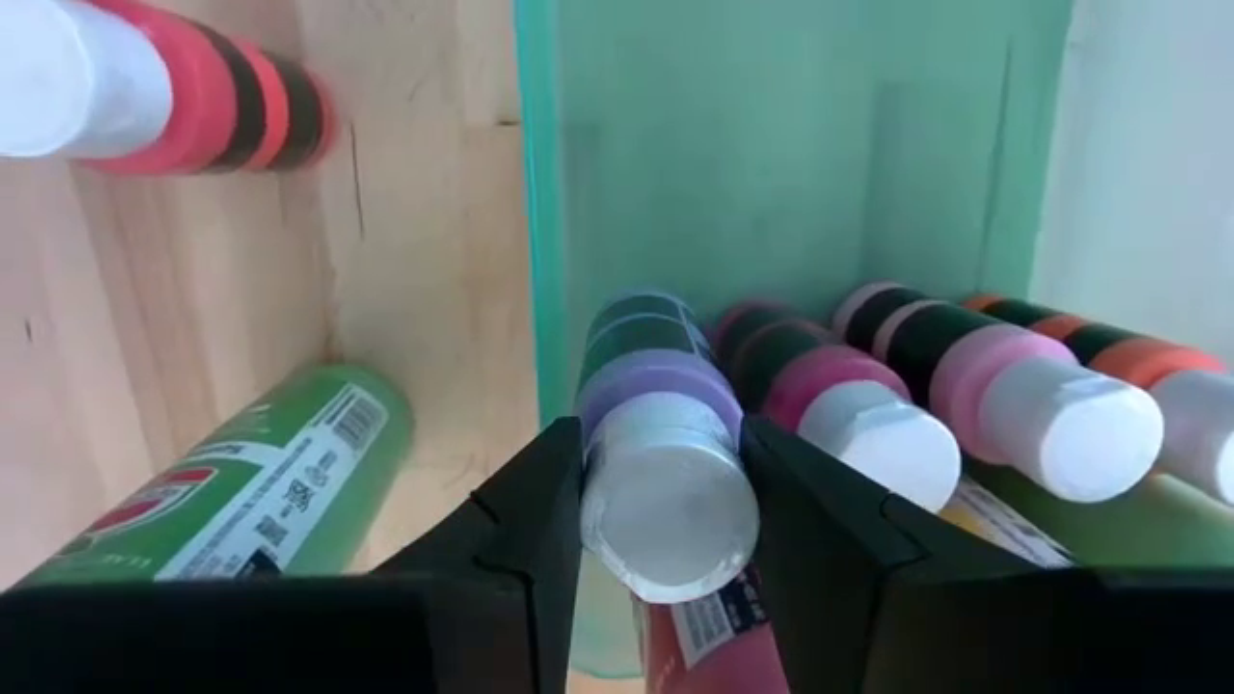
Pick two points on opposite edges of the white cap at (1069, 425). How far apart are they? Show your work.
Physical size: about 2.5 cm
Edges: (1041, 484), (1096, 373)
Apparent size = sqrt((1096 - 1041)^2 + (484 - 373)^2) = 124 px
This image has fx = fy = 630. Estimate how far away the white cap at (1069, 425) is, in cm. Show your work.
Depth = focal length * physical size / apparent size = 630 * 2.5 / 124 = 12.7 cm
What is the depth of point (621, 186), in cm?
20.4
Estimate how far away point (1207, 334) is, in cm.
23.4
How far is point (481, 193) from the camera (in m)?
0.20
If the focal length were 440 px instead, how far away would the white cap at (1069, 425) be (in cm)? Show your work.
Depth = focal length * physical size / apparent size = 440 * 2.5 / 124 = 8.9 cm
